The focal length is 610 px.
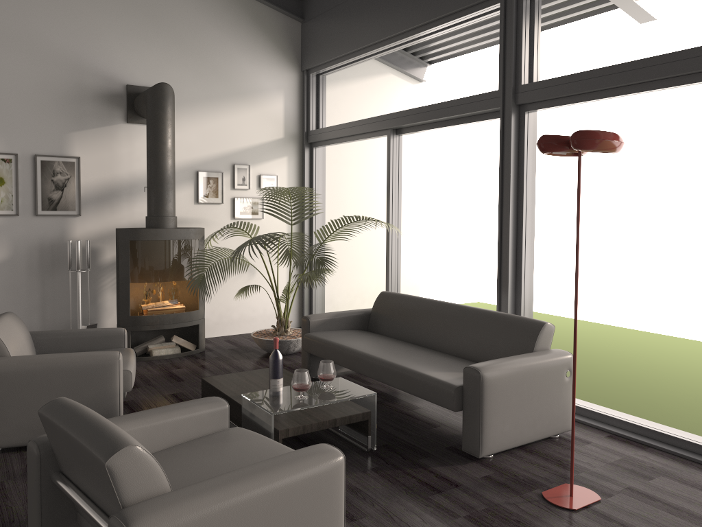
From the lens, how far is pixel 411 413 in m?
4.26

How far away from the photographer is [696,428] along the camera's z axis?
4004 mm

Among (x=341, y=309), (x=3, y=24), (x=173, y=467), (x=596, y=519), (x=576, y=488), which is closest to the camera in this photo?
(x=173, y=467)

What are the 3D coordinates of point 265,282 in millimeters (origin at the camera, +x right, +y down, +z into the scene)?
(-997, 495, 7097)

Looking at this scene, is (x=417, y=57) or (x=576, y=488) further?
(x=417, y=57)

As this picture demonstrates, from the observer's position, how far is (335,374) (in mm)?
3653

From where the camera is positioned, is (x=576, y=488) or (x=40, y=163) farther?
(x=40, y=163)

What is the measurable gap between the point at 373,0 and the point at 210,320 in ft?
12.4

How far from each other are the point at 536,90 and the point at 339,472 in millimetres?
3224

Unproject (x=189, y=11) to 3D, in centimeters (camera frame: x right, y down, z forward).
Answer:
(-172, -243, 647)

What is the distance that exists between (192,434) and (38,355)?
4.86 ft

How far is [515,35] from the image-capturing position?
178 inches

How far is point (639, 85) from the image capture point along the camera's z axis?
12.4ft

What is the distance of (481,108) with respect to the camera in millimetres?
4842

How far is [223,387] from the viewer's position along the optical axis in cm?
400

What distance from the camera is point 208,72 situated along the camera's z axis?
661 centimetres

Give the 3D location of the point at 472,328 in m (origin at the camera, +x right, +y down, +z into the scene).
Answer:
(0.86, 0.63, 4.31)

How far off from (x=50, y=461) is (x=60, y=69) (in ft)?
15.1

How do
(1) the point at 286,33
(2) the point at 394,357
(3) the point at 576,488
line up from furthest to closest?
(1) the point at 286,33 → (2) the point at 394,357 → (3) the point at 576,488

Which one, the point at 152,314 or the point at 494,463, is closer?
the point at 494,463

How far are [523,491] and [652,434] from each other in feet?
3.95

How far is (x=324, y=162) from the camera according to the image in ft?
24.1

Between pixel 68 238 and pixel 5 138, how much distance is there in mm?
1069
